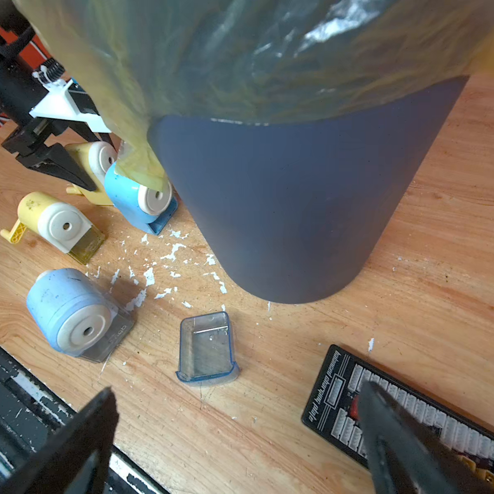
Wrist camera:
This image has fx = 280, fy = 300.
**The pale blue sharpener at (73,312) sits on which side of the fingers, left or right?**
Left.

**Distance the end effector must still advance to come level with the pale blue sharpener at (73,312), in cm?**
Around 12.5 cm.

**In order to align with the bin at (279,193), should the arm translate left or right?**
Right.

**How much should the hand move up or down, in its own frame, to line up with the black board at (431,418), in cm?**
Down: 12.3 cm.

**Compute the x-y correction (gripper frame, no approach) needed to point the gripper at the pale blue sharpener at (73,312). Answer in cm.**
Left: 14.4 cm, down: 7.1 cm.

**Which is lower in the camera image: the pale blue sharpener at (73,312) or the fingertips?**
The fingertips.

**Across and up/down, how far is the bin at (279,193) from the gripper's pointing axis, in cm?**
Right: 2.1 cm, up: 4.3 cm.

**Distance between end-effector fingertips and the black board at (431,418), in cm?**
Around 20.8 cm.

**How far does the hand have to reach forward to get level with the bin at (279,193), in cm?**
Around 8.0 cm.

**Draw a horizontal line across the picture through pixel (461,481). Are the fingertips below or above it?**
Above.

